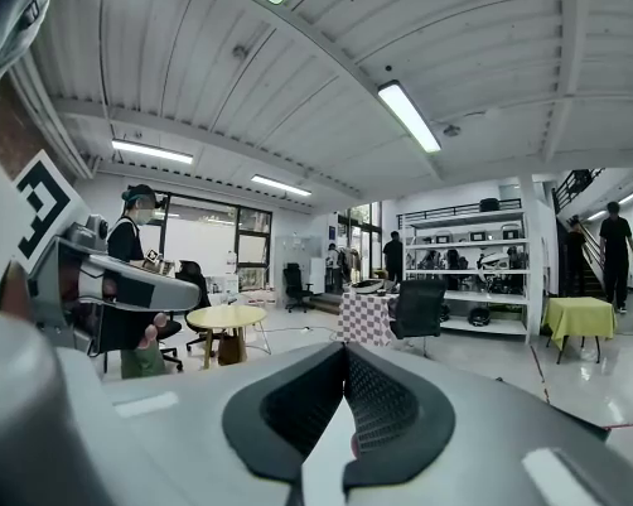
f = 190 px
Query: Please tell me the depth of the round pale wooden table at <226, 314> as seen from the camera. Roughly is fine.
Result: Around 1.39 metres
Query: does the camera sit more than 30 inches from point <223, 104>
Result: Yes
